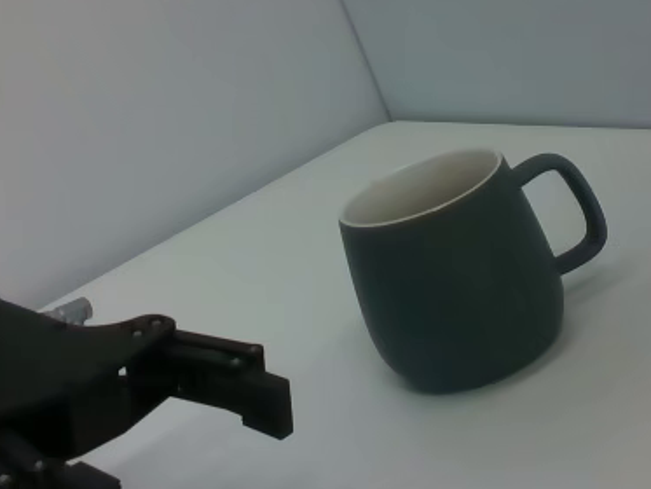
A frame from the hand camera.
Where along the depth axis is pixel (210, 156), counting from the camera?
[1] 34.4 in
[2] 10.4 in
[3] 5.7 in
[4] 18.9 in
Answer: [1]
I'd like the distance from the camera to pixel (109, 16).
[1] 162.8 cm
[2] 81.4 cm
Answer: [2]
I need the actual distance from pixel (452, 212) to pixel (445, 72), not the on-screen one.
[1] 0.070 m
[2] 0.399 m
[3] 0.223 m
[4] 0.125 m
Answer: [2]
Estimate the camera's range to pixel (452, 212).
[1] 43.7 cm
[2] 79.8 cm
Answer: [1]
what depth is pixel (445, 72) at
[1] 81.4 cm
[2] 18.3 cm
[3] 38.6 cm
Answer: [1]
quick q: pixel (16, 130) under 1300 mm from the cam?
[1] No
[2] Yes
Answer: [2]
